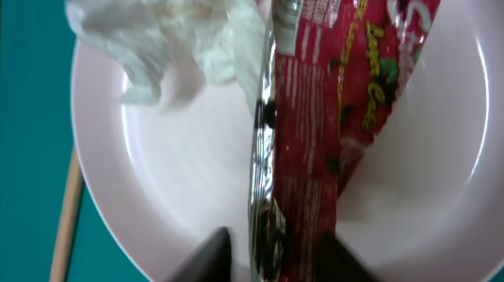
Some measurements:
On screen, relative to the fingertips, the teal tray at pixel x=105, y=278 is lower.
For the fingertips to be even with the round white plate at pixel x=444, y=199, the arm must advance 0.8 in.
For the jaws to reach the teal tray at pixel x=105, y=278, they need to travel 3.7 in left, 2.8 in down and 1.8 in forward.
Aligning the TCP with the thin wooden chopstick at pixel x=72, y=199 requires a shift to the left.
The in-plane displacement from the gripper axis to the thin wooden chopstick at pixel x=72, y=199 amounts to 4.3 in left and 1.2 in down.
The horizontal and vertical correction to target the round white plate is 2.5 in right and 0.1 in up.
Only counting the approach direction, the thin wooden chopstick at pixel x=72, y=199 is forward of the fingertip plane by 2.5 in.
